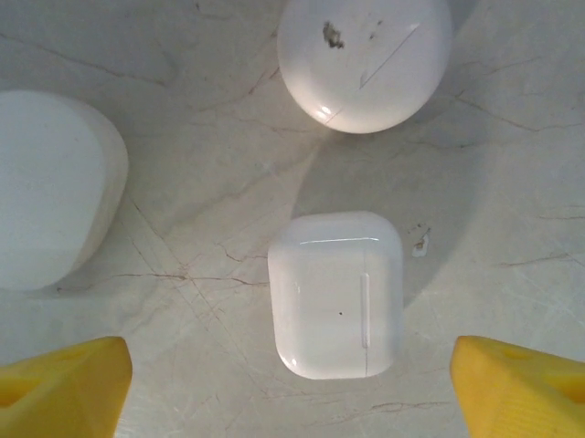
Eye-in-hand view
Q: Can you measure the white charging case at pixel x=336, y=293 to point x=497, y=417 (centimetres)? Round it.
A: Roughly 5 centimetres in a straight line.
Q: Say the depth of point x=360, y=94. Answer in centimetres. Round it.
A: The depth is 10 centimetres.
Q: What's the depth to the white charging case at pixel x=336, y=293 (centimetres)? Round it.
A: Close to 11 centimetres.
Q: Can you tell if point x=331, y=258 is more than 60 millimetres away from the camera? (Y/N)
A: Y
